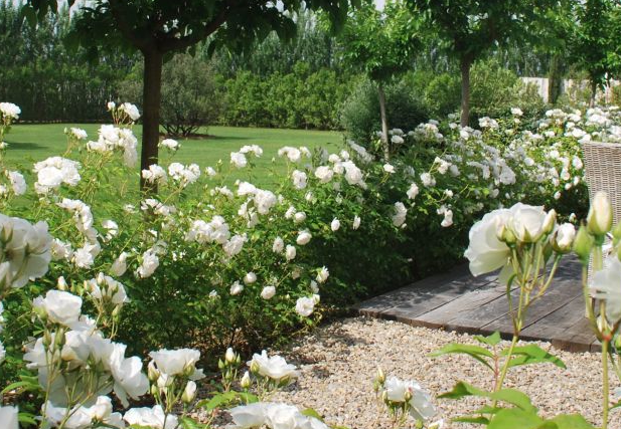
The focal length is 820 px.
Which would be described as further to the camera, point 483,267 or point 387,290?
point 387,290

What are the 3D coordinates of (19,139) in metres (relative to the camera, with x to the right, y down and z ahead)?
(-5.61, -1.47, 15.68)

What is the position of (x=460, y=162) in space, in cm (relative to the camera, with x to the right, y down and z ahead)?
(105, -37, 574)

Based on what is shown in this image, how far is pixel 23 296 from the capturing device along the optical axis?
2.80 metres

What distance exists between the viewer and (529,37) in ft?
29.4

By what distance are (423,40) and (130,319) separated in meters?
8.06

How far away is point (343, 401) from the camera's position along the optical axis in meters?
3.27

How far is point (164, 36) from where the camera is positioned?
404 centimetres

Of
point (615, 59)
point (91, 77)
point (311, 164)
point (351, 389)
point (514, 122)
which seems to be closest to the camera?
point (351, 389)

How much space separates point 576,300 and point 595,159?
5.42 ft

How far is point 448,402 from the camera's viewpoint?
11.2ft

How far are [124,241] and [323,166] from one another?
170 cm

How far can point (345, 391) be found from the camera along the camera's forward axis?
336 cm

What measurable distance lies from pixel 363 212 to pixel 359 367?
1.12m

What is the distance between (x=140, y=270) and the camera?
2.95 meters

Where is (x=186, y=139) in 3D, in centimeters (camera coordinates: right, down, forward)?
(-263, -162, 1727)

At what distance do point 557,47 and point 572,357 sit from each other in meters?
6.17

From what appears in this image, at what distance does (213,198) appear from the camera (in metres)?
3.99

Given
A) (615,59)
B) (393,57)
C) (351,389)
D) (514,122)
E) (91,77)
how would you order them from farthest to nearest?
1. (91,77)
2. (615,59)
3. (393,57)
4. (514,122)
5. (351,389)

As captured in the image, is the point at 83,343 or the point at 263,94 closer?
the point at 83,343

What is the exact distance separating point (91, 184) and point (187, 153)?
10.3 meters

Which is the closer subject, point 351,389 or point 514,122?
point 351,389

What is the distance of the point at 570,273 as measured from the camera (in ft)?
17.9
